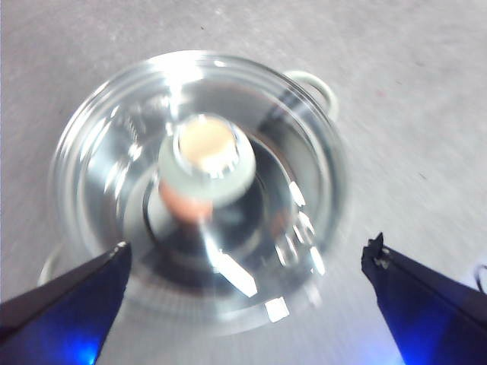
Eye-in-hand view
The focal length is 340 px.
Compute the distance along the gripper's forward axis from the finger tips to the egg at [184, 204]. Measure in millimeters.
The egg at [184, 204] is 132 mm ahead.
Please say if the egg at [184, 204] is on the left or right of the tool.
My answer: left.
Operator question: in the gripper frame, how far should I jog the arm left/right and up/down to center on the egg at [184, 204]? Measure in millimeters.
Go 50 mm to the left and 39 mm down.
